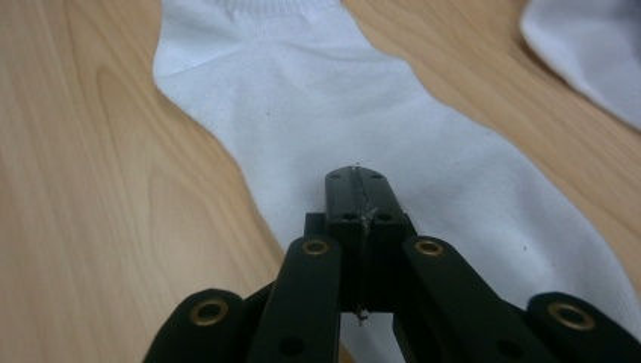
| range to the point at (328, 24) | 14 cm |
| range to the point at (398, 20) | 15 cm |
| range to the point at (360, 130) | 13 cm |
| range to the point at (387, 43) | 14 cm |
